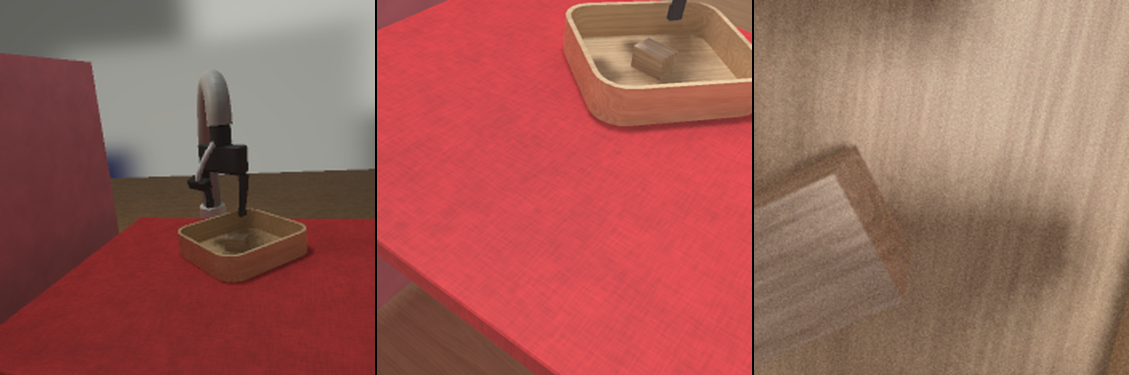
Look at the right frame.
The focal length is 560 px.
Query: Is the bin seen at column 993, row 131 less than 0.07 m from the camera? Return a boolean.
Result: False
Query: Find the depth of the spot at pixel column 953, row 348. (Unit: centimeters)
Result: 19
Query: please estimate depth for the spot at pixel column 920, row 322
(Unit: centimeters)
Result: 19
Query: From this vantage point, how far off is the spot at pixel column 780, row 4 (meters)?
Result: 0.16
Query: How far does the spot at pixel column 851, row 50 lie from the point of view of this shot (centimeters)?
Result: 17
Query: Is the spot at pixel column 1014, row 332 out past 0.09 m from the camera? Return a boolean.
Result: True
